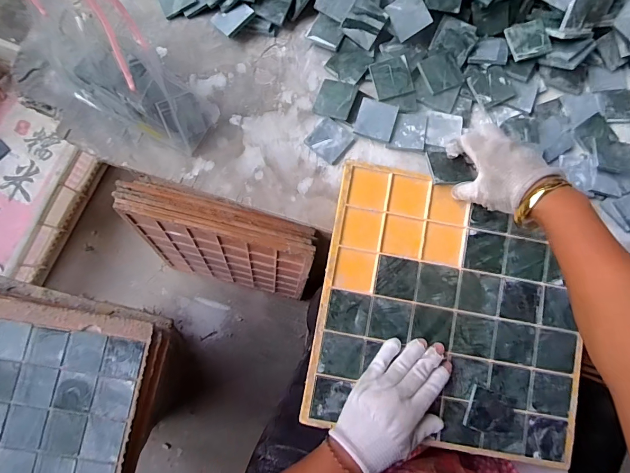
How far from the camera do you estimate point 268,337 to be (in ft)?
2.839

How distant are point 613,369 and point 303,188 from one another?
0.355 metres

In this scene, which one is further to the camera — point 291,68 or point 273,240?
point 273,240

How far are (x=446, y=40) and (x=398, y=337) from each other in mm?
397

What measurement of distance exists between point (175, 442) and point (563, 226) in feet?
2.739

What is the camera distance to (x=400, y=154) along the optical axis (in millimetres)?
481

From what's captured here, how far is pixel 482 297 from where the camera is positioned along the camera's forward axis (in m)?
0.443

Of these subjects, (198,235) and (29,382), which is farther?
(198,235)

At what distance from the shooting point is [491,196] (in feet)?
1.284

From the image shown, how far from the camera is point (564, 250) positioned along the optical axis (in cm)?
33.8

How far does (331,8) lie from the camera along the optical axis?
0.467m

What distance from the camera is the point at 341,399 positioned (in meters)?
0.423

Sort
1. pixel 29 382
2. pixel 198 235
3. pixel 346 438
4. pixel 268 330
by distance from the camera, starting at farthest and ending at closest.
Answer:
pixel 268 330, pixel 198 235, pixel 29 382, pixel 346 438

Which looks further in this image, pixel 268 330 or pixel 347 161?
pixel 268 330

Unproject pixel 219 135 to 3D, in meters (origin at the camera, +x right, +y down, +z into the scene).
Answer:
(-0.125, -0.132, 0.470)

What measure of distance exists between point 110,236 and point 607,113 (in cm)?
97.4

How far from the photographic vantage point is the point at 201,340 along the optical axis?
0.851 m

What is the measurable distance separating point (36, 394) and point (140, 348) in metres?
0.128

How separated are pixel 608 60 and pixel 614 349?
424 millimetres

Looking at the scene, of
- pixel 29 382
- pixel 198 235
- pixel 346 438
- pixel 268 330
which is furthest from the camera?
pixel 268 330

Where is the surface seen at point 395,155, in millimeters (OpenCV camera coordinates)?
(107, -108, 480)

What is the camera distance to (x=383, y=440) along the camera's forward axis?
0.373 meters

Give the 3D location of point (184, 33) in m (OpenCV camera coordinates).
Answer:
(-0.178, -0.276, 0.487)
